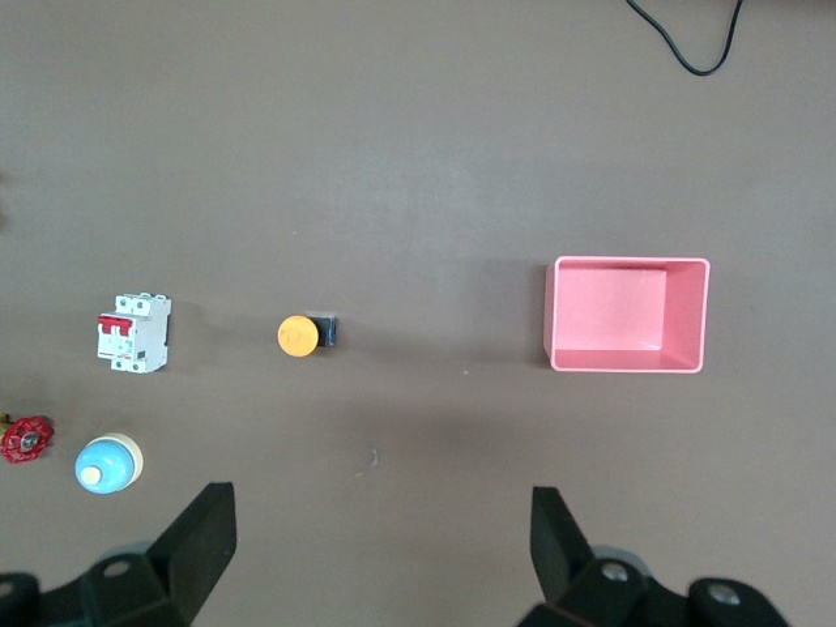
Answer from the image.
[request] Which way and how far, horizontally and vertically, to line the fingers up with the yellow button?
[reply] 10.2cm left; 0.7cm up
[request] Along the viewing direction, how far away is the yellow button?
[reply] 47.0cm
